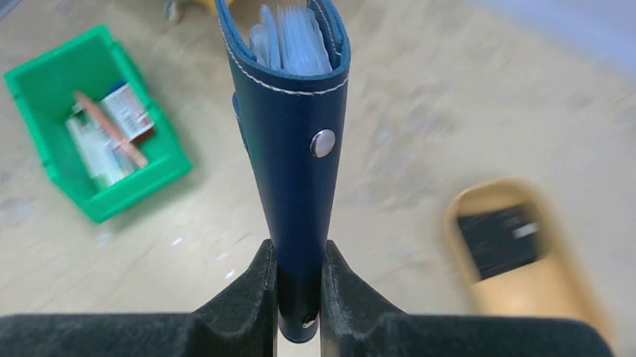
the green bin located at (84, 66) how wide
It's about 11.9 centimetres across.
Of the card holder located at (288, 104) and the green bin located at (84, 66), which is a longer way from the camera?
The green bin is further.
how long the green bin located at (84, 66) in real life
around 18.5 centimetres
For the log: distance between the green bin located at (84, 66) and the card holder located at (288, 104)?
Roughly 44.3 centimetres in a straight line.
